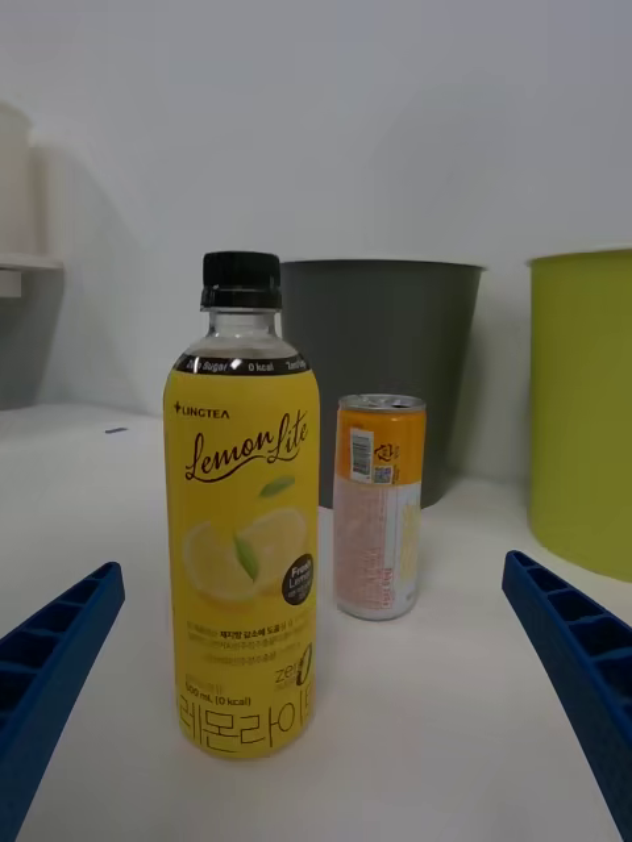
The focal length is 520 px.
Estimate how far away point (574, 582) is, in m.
0.367
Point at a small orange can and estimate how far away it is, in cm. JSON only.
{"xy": [377, 507], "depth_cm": 29.6}
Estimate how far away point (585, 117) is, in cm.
46.2
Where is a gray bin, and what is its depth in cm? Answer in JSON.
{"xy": [374, 355], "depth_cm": 44.2}
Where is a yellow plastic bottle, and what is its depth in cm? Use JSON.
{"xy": [242, 525], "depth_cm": 19.0}
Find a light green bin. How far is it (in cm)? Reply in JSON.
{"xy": [587, 407], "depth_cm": 36.2}
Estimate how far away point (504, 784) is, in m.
0.209
